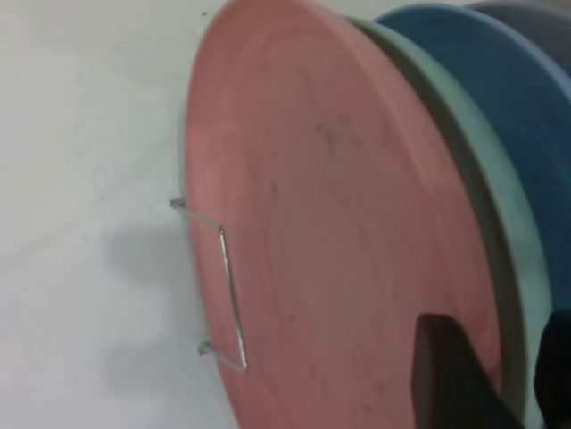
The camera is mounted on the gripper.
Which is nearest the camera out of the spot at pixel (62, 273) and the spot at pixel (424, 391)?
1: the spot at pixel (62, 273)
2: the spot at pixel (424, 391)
2: the spot at pixel (424, 391)
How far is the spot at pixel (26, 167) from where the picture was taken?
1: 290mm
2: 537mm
1: 290mm
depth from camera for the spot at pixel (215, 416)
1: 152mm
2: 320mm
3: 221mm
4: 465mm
2: 320mm
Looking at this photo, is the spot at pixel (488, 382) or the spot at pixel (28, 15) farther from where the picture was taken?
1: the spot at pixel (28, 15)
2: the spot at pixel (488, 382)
1: the spot at pixel (28, 15)
